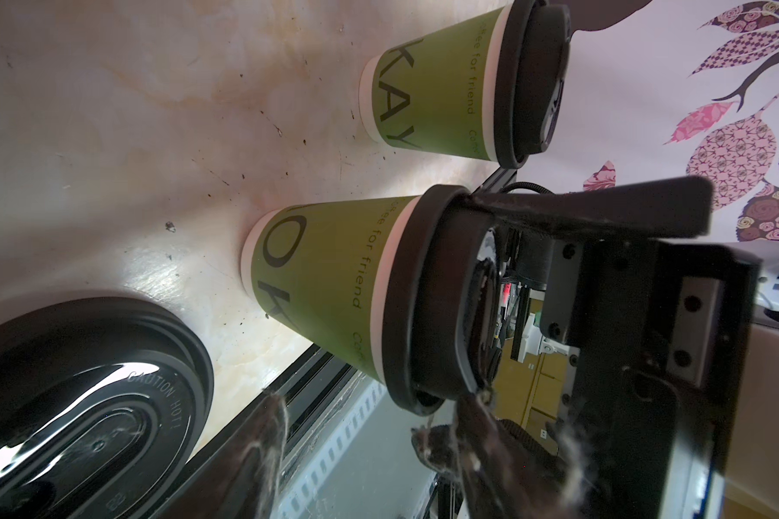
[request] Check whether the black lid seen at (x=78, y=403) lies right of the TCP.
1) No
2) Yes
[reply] 1
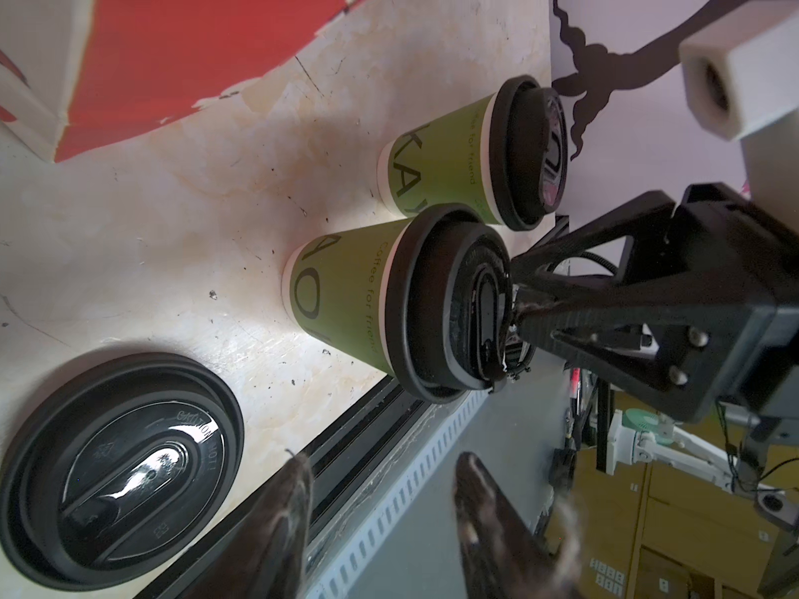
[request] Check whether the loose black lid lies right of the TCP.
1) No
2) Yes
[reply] 1
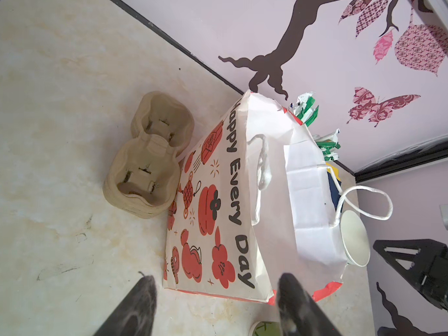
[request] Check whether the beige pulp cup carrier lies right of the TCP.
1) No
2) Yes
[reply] 1
